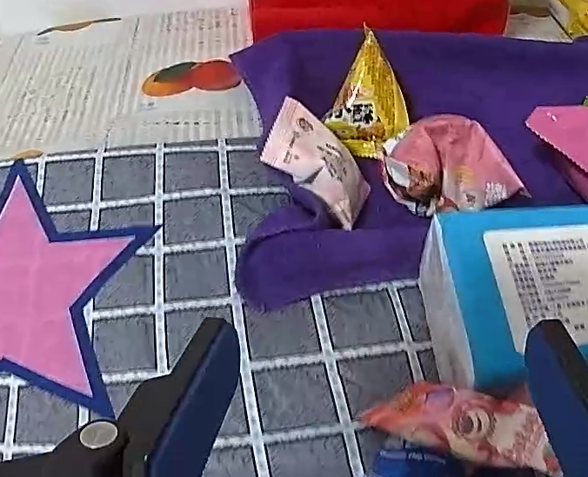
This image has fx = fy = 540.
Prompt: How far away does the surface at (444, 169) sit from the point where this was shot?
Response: 29.1 cm

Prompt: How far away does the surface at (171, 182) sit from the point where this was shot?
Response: 33.4 cm

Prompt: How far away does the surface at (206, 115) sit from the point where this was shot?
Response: 38.4 cm

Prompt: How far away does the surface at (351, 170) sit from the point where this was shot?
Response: 30.3 cm

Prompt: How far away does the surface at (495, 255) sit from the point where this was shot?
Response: 23.0 cm

